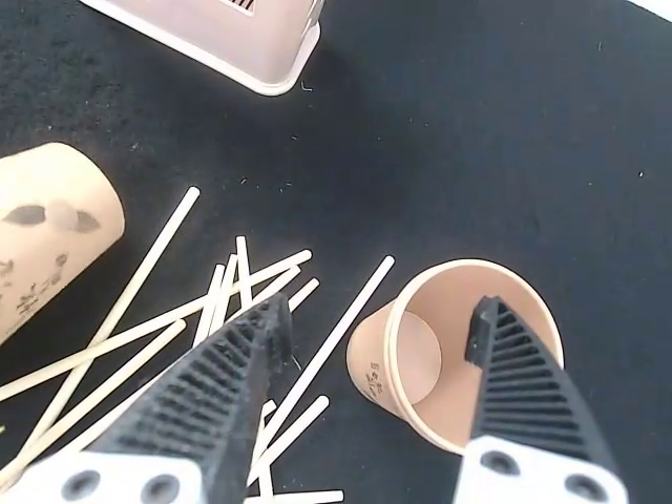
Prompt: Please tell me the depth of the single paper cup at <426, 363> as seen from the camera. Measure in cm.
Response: 26.7

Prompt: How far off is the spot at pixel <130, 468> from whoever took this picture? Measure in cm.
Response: 7.5

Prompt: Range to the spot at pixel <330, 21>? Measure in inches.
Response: 12.5

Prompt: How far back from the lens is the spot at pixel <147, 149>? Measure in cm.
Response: 26.7

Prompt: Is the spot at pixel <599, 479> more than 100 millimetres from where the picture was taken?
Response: No

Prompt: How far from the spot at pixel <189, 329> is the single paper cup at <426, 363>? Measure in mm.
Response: 130

